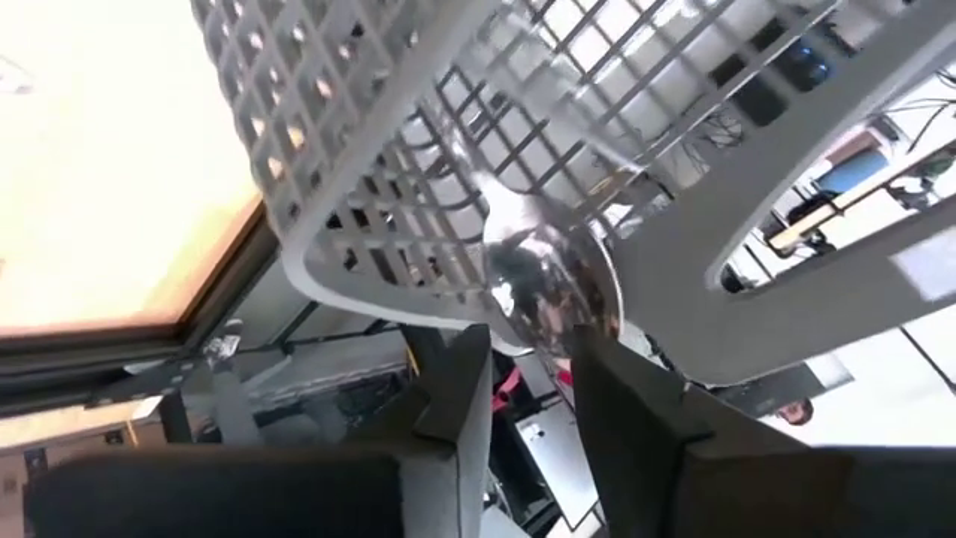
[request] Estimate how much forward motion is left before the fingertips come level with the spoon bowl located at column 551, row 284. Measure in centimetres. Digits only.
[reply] 2.7
